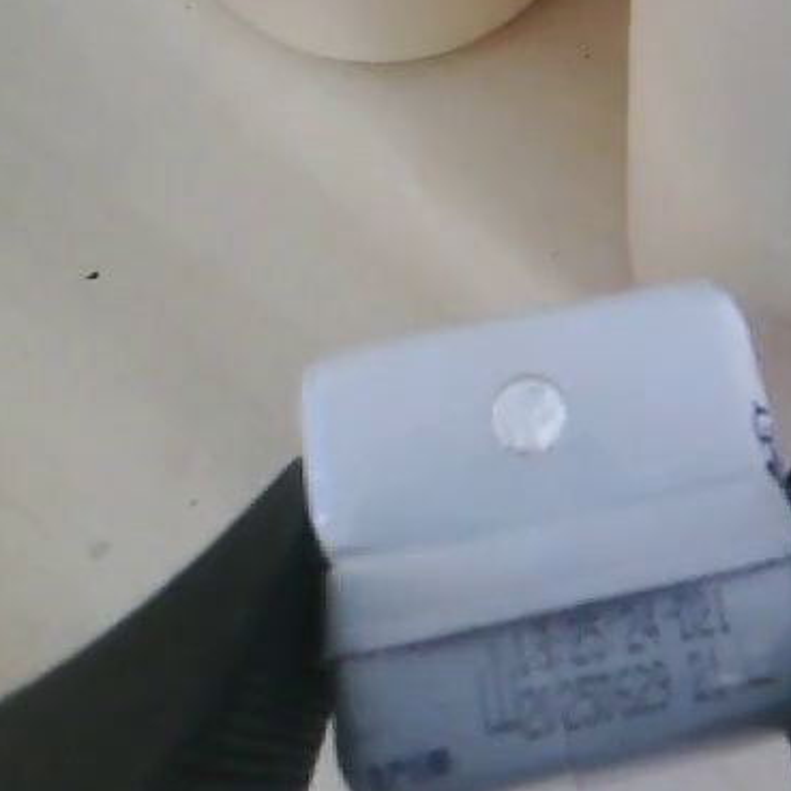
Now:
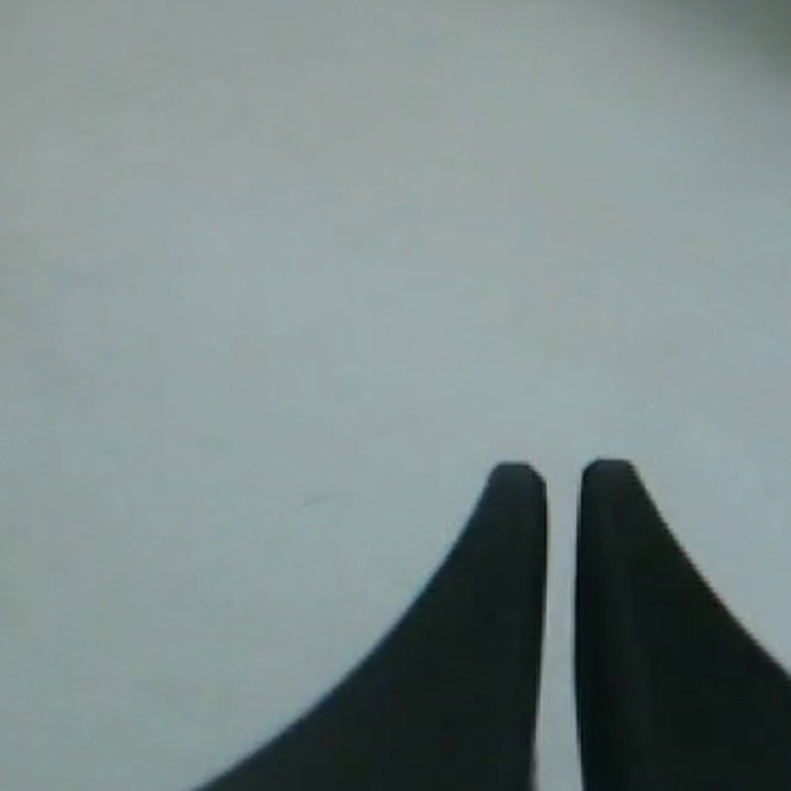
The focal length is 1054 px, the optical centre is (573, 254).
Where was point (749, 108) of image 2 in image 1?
out of view
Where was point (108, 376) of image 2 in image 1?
out of view
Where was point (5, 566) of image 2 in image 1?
out of view
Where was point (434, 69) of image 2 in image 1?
out of view
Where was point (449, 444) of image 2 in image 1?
out of view
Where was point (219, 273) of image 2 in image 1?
out of view
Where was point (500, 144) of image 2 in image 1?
out of view
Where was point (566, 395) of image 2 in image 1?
out of view
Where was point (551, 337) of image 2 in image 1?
out of view
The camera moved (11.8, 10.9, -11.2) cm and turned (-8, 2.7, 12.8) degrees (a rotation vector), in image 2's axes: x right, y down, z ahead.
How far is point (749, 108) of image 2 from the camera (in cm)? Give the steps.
Match in image 1: out of view, so can't triangulate
Estimated depth ≈ 30.5 cm
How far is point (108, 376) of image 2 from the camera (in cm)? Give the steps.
Match in image 1: out of view, so can't triangulate
Estimated depth ≈ 28.9 cm
